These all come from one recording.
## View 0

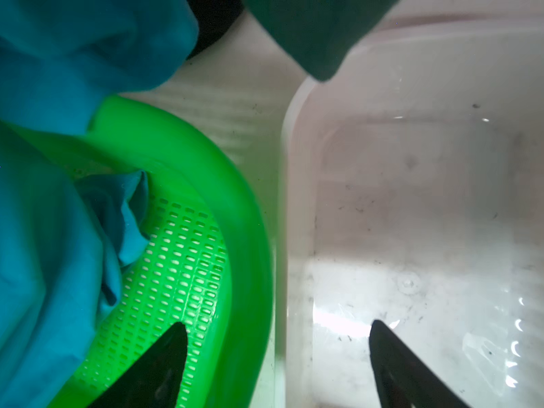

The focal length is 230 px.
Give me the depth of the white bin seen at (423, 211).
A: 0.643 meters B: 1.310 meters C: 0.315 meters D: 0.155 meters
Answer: D
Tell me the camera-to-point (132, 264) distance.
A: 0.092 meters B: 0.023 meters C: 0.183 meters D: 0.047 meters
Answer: C
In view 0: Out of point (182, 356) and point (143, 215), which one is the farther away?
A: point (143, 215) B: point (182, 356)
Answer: A
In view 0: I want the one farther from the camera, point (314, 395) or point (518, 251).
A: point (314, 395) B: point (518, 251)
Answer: A
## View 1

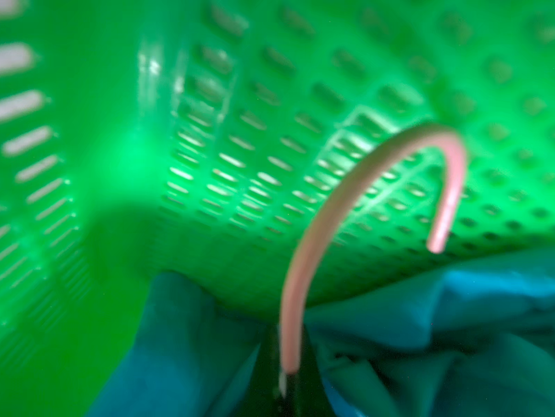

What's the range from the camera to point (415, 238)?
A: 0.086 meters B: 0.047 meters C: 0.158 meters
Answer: A
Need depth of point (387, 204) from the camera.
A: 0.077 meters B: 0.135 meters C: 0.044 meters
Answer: A
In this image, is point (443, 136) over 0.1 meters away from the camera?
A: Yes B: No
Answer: B
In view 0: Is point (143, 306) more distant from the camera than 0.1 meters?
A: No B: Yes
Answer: B
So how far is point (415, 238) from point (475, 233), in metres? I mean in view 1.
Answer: 0.018 meters
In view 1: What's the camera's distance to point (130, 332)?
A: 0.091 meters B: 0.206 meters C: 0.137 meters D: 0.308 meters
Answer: C
